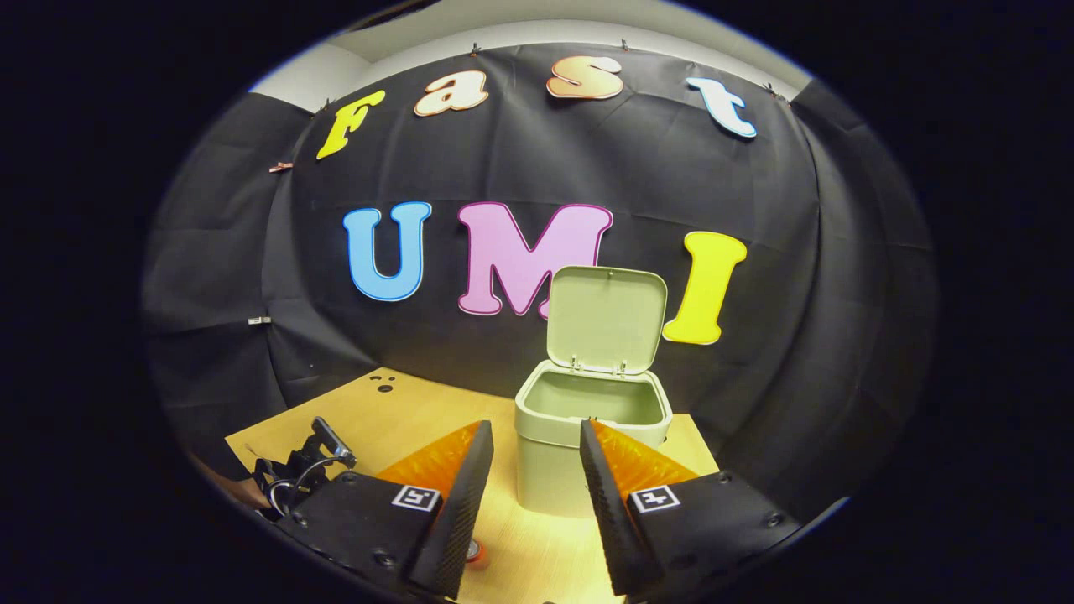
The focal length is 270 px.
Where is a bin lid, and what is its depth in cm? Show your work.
Pixel: (606, 300)
Endpoints: (548, 312), (661, 326)
Span in pixels = sqrt((661 - 548)**2 + (326 - 312)**2) = 114 px
True span ~ 19.6 cm
Depth = focal length * true span / span in pixels = 270 * 19.6 / 114 = 46.4 cm
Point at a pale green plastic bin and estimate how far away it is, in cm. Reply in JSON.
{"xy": [594, 380], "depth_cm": 46.6}
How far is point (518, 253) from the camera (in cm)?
59.4
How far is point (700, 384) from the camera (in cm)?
61.8
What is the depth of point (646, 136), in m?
0.433
